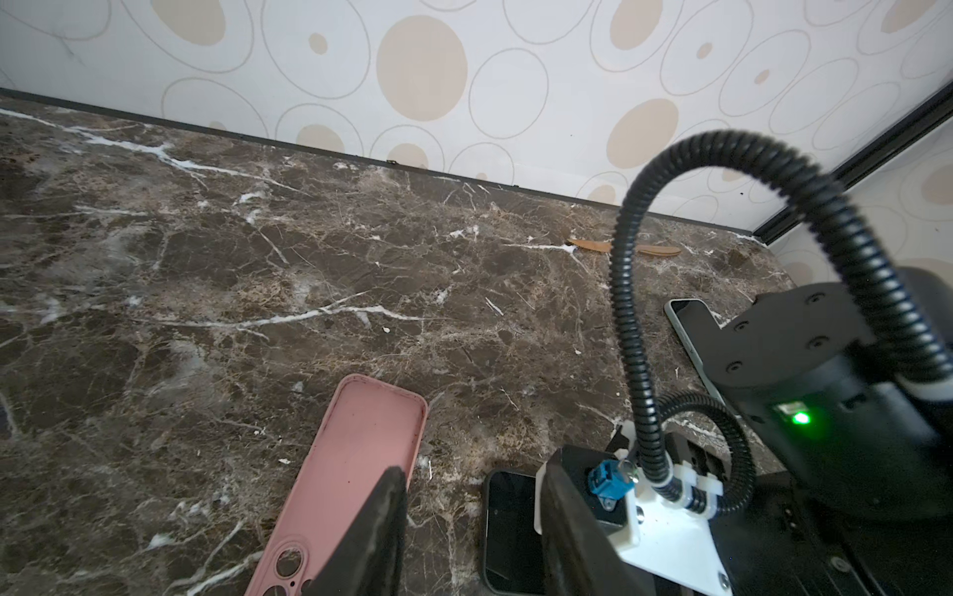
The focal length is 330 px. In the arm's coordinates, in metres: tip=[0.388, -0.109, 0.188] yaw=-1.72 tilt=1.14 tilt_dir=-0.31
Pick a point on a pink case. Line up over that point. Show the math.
Pink case: pixel (369, 435)
Where the gripper would land: (387, 538)
Offset right in the picture ≈ -0.022 m
Offset up in the picture ≈ 0.060 m
Picture right, in the arm's axes = (cos(yaw), sin(yaw)) = (cos(-1.72), sin(-1.72)) = (-0.149, -0.989)
Picture up, in the arm's axes = (-sin(yaw), cos(yaw)) = (0.989, -0.149)
Move = offset right × picture right + offset up × picture up = -0.022 × (-0.149, -0.989) + 0.060 × (0.989, -0.149) = (0.063, 0.013) m
Target = tip + move = (0.388, -0.109) + (0.063, 0.013) = (0.451, -0.096) m
Distance to move = √(0.063² + 0.013²) = 0.064 m
Lined up to begin with (within 0.02 m)? 0.064 ≥ 0.02, so no
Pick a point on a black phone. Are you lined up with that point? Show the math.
Black phone: pixel (511, 569)
Where the gripper would land: (387, 538)
Offset right in the picture ≈ 0.091 m
Offset up in the picture ≈ -0.018 m
Picture right, in the arm's axes = (cos(yaw), sin(yaw)) = (cos(-1.72), sin(-1.72)) = (-0.149, -0.989)
Picture up, in the arm's axes = (-sin(yaw), cos(yaw)) = (0.989, -0.149)
Move = offset right × picture right + offset up × picture up = 0.091 × (-0.149, -0.989) + (-0.018) × (0.989, -0.149) = (-0.031, -0.087) m
Target = tip + move = (0.388, -0.109) + (-0.031, -0.087) = (0.357, -0.196) m
Distance to move = √((-0.031)² + (-0.087)²) = 0.092 m
Lined up (within 0.02 m)? 0.092 ≥ 0.02, so no
